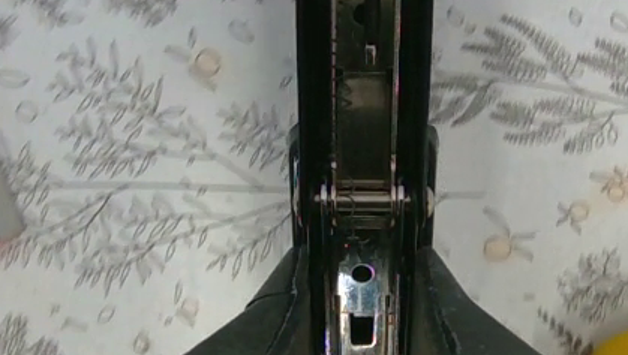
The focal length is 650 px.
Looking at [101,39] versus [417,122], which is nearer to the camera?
[417,122]

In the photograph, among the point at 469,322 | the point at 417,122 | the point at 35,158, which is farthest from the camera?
the point at 35,158

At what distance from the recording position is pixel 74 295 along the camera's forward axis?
0.230 metres

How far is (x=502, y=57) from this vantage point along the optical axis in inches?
7.38

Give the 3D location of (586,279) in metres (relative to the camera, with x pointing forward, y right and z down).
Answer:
(0.201, 0.088, 0.033)

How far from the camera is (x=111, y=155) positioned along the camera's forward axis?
214mm

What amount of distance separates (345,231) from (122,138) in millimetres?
112

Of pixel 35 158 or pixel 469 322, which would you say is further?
pixel 35 158

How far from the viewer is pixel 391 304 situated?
5.14 inches

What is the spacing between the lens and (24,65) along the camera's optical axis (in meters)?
0.210

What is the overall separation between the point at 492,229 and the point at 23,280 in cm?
16.0

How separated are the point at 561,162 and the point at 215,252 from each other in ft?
0.376

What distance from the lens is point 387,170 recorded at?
0.121 m

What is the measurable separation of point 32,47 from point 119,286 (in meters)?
0.082

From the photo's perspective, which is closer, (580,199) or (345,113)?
(345,113)

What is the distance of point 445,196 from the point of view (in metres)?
0.201

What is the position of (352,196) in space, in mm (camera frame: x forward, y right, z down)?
(121, 8, 4)

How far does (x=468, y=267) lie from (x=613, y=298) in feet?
0.158

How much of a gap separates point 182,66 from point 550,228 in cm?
12.5

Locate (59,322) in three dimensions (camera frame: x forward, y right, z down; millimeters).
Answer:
(234, -88, 51)

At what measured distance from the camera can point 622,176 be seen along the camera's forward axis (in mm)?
191

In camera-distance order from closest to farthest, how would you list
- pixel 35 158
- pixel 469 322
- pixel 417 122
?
pixel 469 322, pixel 417 122, pixel 35 158

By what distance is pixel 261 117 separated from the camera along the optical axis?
203mm
